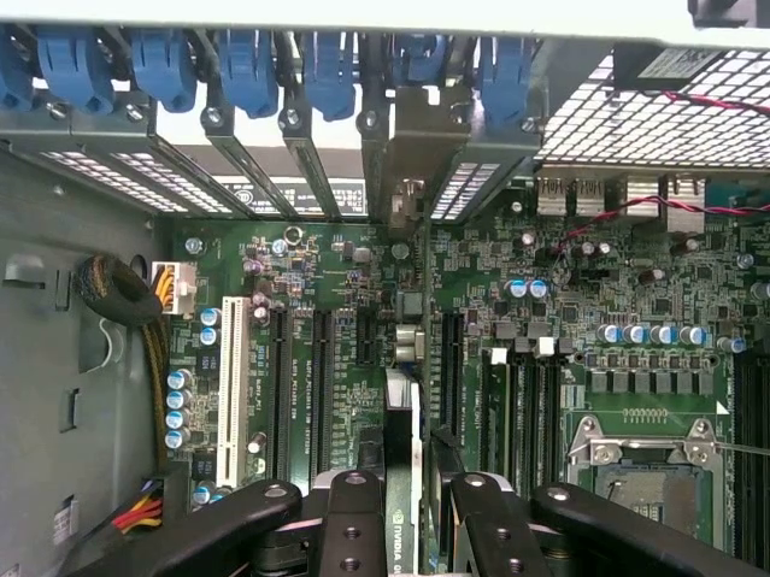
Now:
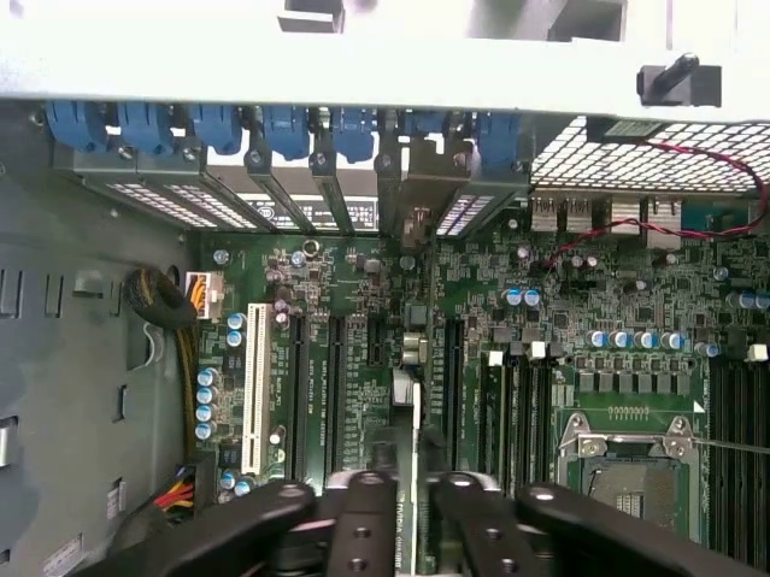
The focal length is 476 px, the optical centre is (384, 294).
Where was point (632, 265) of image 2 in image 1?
[647, 252]
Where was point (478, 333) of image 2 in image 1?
[479, 328]
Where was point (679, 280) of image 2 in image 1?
[699, 268]
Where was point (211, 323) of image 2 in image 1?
[183, 319]
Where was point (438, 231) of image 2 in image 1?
[433, 214]
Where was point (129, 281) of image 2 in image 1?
[80, 270]
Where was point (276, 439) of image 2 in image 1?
[255, 447]
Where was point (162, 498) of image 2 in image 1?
[122, 517]
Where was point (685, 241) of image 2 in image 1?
[706, 225]
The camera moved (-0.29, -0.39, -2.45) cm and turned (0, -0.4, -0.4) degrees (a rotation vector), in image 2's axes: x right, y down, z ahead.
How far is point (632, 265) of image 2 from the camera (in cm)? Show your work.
Match in image 1: (647, 252)
Lens distortion: small
With the camera's turn undone = (647, 252) rotated by (0, 0.4, 0.4) degrees = (652, 254)
Parallax in x = 652 - 632 = 20 px
Pixels from centre = 652 - 384 = 268 px
Depth = (focal length × move right - pixels from centre × move ahead) / parallax = (476 × (-0.29) - 268 × (-2.45)) / 20 = (-138.04 - (-656.6)) / 20 = 518.56 / 20 = 25.9 cm
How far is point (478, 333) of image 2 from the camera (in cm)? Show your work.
Match in image 1: (479, 328)
Lens distortion: small
With the camera's turn undone = (479, 328) rotated by (0, 0.4, 0.4) degrees = (482, 329)
Parallax in x = 482 - 478 = 4 px, too small to triangulate
Depth by eye ≈ 25.3 cm
